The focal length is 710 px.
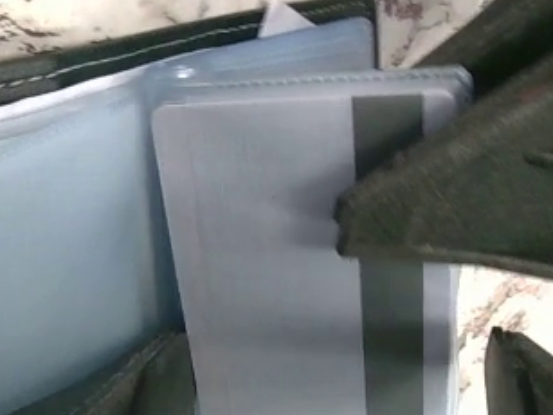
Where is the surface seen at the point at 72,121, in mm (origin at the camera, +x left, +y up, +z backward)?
(34, 14, -127)

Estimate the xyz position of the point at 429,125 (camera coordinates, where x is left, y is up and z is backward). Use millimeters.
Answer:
(-28, 15, -128)

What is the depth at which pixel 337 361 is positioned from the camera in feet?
0.485

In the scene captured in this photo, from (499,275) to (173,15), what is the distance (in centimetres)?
22.5

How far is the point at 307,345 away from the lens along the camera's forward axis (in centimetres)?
14.6

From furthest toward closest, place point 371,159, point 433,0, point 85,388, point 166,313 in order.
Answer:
point 433,0, point 166,313, point 371,159, point 85,388

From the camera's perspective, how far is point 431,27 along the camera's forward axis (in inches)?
8.83

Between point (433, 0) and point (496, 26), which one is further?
point (433, 0)

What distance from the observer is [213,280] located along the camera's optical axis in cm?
14.1

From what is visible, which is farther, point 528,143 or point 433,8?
point 433,8

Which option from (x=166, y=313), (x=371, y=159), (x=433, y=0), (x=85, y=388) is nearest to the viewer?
(x=85, y=388)

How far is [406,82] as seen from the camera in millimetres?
127

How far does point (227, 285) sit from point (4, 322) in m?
0.040

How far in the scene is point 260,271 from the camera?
140 mm

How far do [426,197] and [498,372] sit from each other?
0.132 ft

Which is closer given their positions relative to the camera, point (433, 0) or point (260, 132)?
point (260, 132)

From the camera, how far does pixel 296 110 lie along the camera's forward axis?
127mm

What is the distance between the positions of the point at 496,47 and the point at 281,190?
48mm

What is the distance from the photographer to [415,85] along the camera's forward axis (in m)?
0.127

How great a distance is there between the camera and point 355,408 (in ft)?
0.499

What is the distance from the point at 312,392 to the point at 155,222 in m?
0.049

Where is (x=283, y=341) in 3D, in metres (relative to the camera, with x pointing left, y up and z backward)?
(-0.002, -0.028, -0.146)
